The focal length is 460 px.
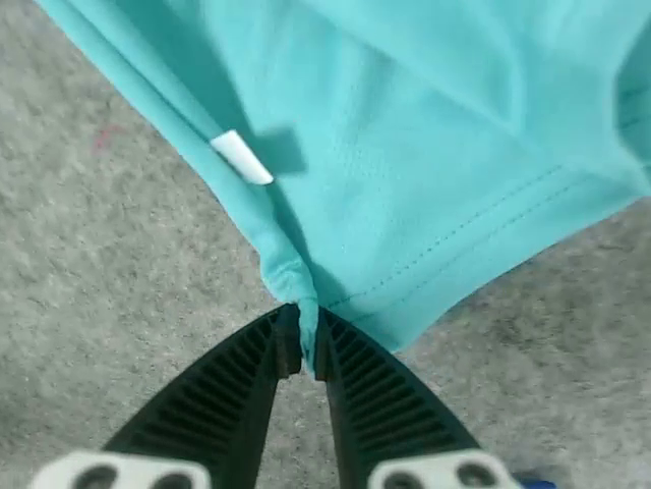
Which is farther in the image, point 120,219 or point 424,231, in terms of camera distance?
point 120,219

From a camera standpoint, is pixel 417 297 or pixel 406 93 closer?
pixel 406 93

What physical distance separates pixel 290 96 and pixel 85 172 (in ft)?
0.257

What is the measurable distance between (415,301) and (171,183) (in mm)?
91

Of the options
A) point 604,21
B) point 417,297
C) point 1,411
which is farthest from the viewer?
point 1,411

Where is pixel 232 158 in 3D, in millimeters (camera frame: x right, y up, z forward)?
(-30, 26, 136)

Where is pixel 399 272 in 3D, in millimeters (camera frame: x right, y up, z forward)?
(21, -9, 148)

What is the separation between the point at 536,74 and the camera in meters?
0.123

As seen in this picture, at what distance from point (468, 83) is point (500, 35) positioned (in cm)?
1.4

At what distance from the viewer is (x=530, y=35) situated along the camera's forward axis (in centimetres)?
11.9

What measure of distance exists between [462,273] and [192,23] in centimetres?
10.7

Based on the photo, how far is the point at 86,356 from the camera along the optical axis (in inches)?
7.76

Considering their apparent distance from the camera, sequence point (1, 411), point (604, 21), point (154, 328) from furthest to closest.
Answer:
point (1, 411), point (154, 328), point (604, 21)

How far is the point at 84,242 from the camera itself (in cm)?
17.1

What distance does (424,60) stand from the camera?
0.405 ft

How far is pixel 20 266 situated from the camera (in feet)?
0.586

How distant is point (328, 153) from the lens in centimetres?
13.7

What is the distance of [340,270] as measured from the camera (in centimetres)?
15.1

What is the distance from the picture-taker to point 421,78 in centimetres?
12.6

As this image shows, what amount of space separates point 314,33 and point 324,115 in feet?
0.071

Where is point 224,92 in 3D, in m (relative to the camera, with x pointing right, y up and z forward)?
(-0.032, 0.044, 0.134)

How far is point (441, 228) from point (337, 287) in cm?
3.9
